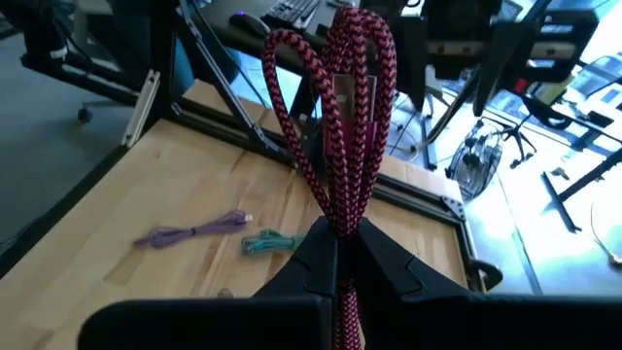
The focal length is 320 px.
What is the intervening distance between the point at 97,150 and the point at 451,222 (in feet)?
5.371

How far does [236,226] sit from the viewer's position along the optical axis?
1.801 feet

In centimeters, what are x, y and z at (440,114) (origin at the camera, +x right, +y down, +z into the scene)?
(120.8, -59.2, 306.0)

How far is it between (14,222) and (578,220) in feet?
12.479

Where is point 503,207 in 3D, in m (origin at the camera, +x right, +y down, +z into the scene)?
(1.510, 0.263, 2.523)

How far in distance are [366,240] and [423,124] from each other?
3.063 metres

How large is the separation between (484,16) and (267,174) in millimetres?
500

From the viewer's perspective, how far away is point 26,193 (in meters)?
1.285

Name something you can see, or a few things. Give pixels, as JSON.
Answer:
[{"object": "looped maroon braided USB cable", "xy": [335, 127]}]

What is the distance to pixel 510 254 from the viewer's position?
213.2 cm

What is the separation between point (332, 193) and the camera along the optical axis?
0.092 metres

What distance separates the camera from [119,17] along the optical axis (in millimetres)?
1207

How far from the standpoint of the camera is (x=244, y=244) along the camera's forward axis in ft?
1.701

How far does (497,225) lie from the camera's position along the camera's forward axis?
2.317m

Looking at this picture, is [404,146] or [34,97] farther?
[404,146]

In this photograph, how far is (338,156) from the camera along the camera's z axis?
87 mm

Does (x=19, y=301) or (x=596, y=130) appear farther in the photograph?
(x=596, y=130)
